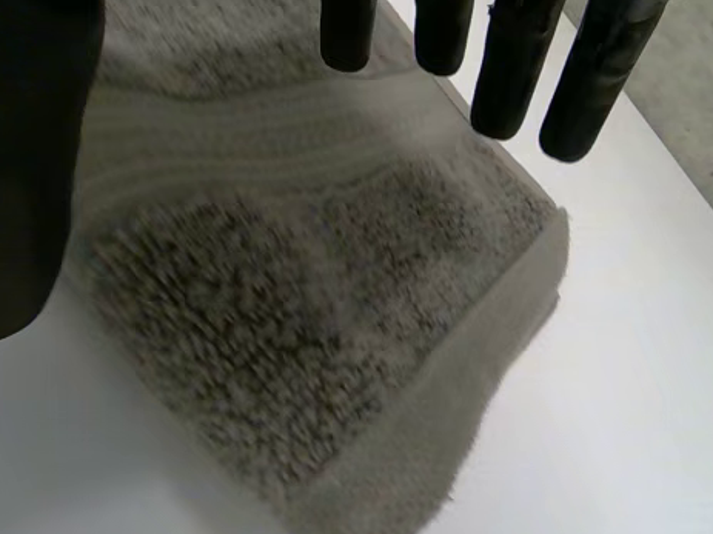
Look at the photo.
Between the surface at (x=687, y=365) and the surface at (x=666, y=199), which is at greater depth? Format: JSON Answer: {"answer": "surface at (x=666, y=199)"}
Next, the distance between the surface at (x=638, y=287) and the surface at (x=681, y=120). Use m. Format: JSON Answer: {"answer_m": 0.285}
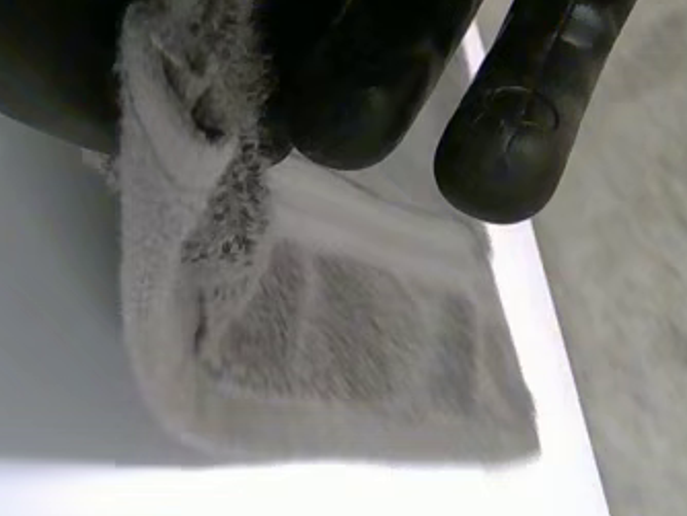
Between the surface at (x=110, y=510) and the surface at (x=669, y=514), which is at greater depth? Format: JSON Answer: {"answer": "surface at (x=669, y=514)"}
Next, the distance between the surface at (x=546, y=303) and the surface at (x=599, y=317). Use m. Format: JSON Answer: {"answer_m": 0.032}
